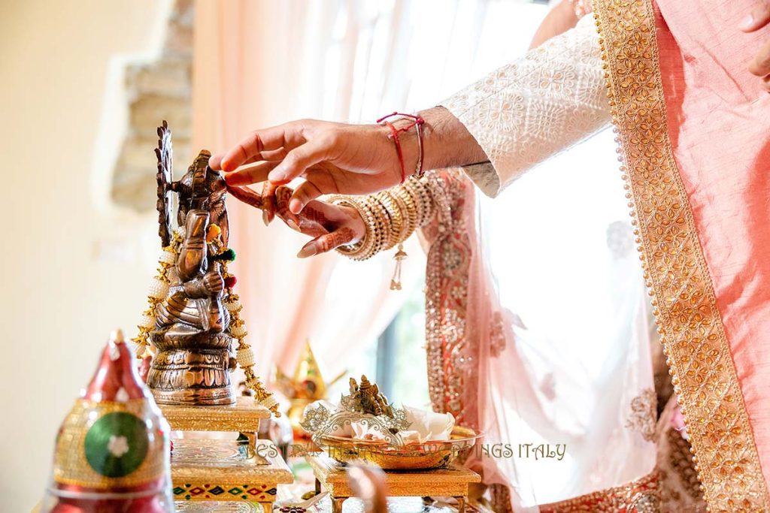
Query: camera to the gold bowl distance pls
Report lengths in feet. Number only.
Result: 4
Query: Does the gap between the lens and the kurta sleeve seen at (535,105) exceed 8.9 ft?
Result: no
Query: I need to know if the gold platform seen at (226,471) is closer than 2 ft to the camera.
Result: no
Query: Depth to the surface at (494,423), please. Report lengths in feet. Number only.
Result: 5
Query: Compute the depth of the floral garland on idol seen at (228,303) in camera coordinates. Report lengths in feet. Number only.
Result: 4
